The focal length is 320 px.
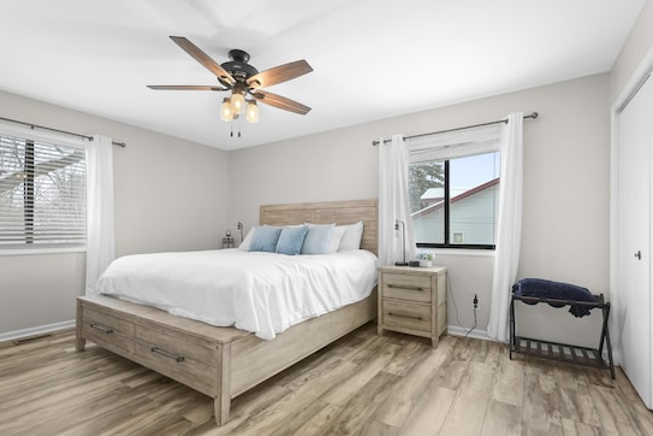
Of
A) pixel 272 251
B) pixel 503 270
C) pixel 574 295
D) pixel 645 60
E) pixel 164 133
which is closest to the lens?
pixel 645 60

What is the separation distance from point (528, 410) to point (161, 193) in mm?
4445

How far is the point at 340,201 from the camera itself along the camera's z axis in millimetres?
4045

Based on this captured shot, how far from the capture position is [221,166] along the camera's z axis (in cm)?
516

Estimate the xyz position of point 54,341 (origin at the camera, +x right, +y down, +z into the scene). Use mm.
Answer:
(-2541, 1159, 2971)

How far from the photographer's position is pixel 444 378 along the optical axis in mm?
2220

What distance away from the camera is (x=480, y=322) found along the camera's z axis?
310 cm

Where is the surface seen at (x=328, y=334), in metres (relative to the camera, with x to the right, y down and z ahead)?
(0.02, 0.98, 2.64)

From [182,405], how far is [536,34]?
3293 mm

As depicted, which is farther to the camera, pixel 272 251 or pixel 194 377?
pixel 272 251

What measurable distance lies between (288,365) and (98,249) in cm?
271

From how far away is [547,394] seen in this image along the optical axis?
1.98 metres

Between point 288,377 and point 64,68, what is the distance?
9.89ft

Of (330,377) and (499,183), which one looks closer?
(330,377)

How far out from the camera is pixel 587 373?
2.26 m

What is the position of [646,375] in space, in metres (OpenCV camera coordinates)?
(1.92, 0.94, 1.84)

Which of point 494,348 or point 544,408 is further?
point 494,348

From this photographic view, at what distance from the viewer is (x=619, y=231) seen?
2.40 metres

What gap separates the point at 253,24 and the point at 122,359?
2.69 meters

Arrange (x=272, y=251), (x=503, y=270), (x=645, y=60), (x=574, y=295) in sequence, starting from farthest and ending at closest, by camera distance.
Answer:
(x=272, y=251) > (x=503, y=270) > (x=574, y=295) > (x=645, y=60)

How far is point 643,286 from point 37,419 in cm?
363

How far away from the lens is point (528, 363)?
2457mm

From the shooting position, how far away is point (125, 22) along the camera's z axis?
2.04m
